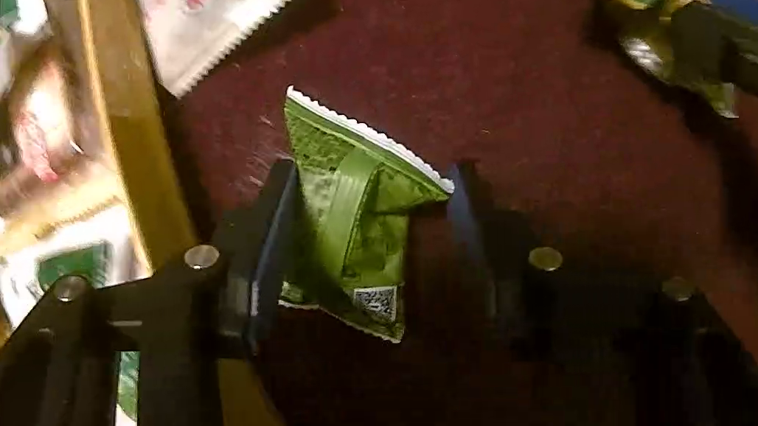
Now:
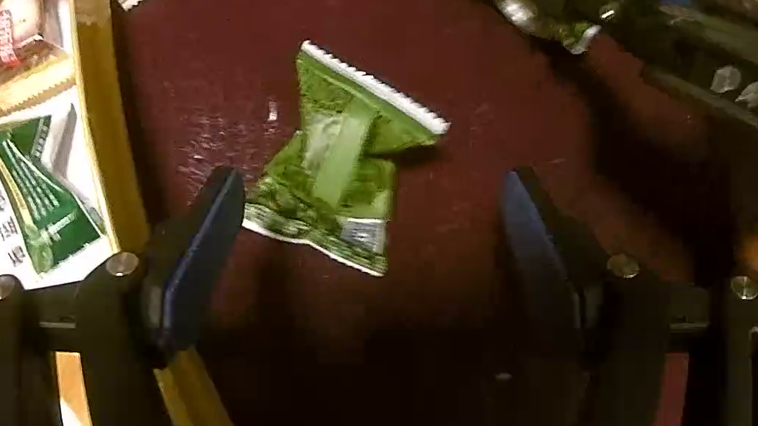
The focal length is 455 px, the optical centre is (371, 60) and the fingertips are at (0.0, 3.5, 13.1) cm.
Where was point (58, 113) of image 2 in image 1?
[116, 239]
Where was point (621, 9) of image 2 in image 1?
out of view
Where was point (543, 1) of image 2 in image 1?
[684, 49]
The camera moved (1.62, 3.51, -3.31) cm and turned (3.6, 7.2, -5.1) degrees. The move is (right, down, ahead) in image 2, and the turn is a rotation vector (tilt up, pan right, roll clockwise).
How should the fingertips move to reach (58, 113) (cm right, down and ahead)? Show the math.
Match in image 1: (116, 239)
Lens distortion: too large to triangulate
Depth by eye ≈ 13.8 cm
Right of the camera ≈ -11.6 cm
Down from the camera ≈ 2.0 cm
Offset = (right, down, depth) - fingertips = (-11.6, 2.0, 13.8) - (0.0, 3.5, 13.1) = (-11.6, -1.5, 0.7) cm
Between the fingers? no
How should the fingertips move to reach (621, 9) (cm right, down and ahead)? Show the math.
Match in image 1: out of view, so can't triangulate
Depth by eye ≈ 11.9 cm
Right of the camera ≈ 7.4 cm
Down from the camera ≈ -1.5 cm
Offset = (right, down, depth) - fingertips = (7.4, -1.5, 11.9) - (0.0, 3.5, 13.1) = (7.4, -5.0, -1.2) cm
Between the fingers? no
